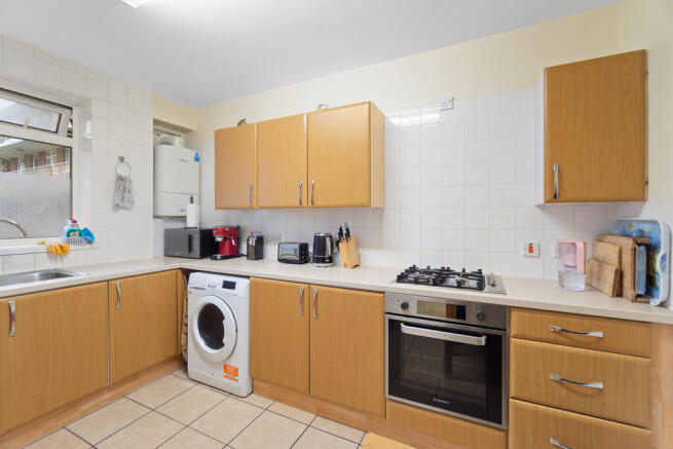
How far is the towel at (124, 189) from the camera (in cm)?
249.9
